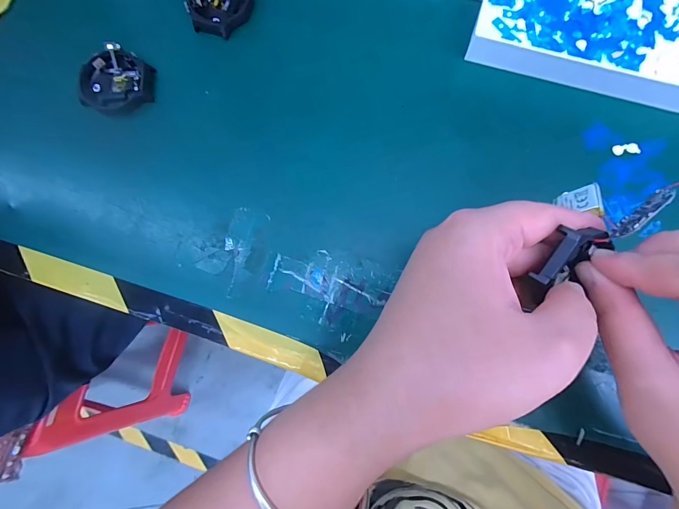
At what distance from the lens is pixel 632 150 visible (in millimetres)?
244

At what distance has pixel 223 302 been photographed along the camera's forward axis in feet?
0.799

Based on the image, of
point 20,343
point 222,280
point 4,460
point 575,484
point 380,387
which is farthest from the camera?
point 4,460

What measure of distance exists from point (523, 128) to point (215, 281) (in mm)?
245

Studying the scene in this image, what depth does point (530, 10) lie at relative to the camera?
26.0 centimetres

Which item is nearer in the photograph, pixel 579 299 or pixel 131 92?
pixel 579 299

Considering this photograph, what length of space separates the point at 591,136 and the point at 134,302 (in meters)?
0.342

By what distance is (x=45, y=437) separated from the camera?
1.875 feet

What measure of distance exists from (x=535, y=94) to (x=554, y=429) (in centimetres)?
22.4

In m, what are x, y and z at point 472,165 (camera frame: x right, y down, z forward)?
(0.098, -0.066, 0.259)

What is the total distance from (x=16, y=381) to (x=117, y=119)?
370mm

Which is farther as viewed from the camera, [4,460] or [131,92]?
[4,460]

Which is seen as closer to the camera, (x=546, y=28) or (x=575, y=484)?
(x=546, y=28)

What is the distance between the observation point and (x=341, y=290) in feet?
0.788

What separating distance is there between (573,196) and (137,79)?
308 mm

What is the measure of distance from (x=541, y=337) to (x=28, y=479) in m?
1.380

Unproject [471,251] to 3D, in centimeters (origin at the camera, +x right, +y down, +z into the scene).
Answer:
(5.0, -0.1, 13.3)

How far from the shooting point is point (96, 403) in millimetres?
888

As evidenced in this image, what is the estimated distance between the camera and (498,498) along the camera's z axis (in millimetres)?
296

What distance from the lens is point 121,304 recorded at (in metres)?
0.246

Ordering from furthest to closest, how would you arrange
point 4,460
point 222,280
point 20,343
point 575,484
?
1. point 4,460
2. point 20,343
3. point 575,484
4. point 222,280

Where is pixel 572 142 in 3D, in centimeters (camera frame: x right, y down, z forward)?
(16.5, -8.0, 24.9)

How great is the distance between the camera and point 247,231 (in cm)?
25.0
